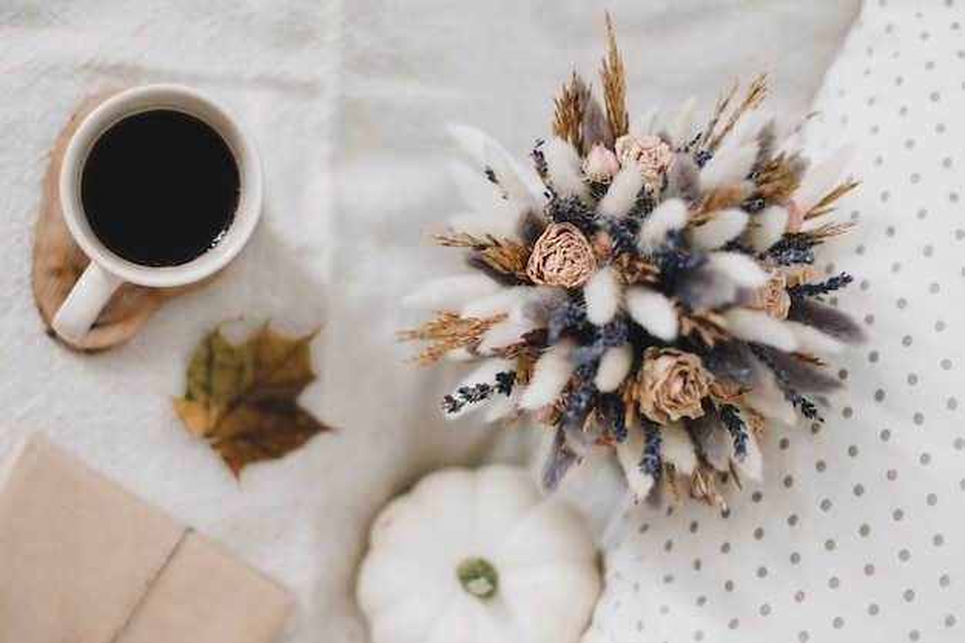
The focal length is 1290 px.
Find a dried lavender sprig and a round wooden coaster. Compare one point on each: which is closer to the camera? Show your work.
Dried lavender sprig: pixel (785, 383), depth ≈ 53.7 cm
Round wooden coaster: pixel (74, 261), depth ≈ 63.7 cm
Comparison: 53.7 < 63.7
Closer to the camera: dried lavender sprig
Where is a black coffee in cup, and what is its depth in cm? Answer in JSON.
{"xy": [159, 187], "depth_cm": 60.8}
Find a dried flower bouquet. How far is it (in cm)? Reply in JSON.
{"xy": [643, 286], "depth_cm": 52.7}
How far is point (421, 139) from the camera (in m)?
0.689
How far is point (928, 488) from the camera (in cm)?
57.3
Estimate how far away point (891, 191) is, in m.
0.602
